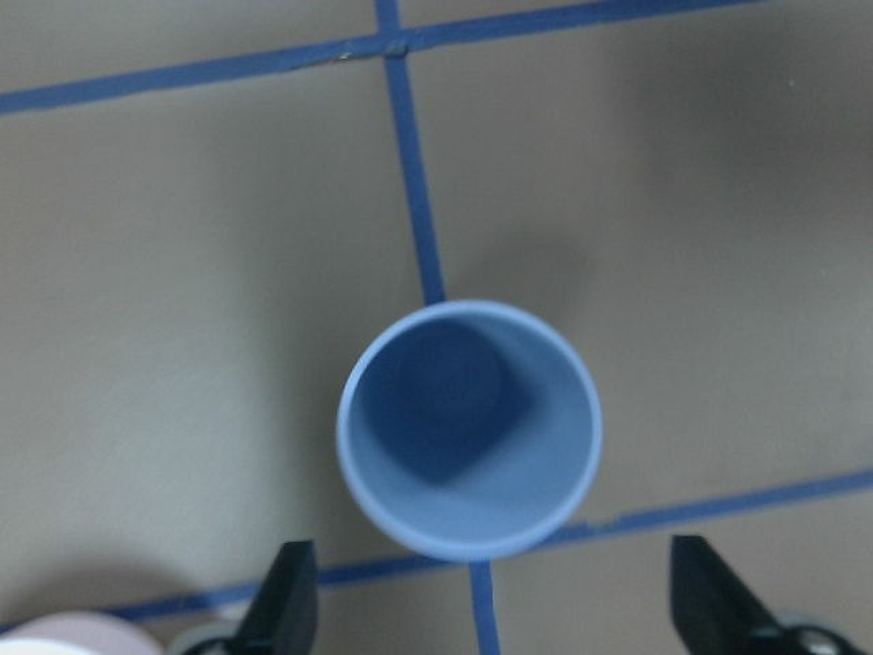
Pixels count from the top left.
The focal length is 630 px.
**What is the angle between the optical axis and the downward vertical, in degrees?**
5 deg

